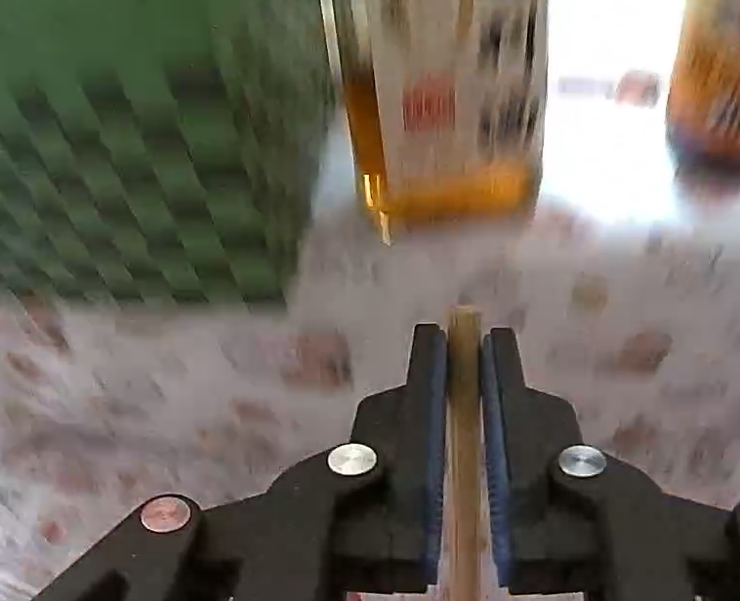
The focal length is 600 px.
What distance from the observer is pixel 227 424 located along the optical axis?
25.3cm

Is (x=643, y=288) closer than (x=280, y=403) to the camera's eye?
Yes

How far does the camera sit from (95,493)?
0.997ft

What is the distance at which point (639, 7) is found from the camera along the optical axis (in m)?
0.192

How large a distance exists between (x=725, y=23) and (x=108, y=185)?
0.625 feet

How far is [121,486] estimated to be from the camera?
306mm

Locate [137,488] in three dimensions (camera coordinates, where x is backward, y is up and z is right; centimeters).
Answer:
(-30.5, -10.7, -13.0)

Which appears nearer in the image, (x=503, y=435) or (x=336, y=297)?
(x=503, y=435)

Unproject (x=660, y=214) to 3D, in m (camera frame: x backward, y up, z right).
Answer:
(-0.196, 0.029, 0.104)

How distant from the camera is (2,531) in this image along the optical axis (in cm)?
28.5

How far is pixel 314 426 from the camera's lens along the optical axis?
247 mm

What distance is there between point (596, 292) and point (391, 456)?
0.415 feet

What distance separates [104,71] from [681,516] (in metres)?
0.140

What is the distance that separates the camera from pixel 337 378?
0.224 m

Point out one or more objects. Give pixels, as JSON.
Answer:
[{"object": "wooden chopstick", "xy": [465, 514]}]

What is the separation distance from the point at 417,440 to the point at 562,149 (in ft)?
0.575

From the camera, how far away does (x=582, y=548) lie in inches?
2.80

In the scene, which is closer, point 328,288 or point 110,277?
point 110,277
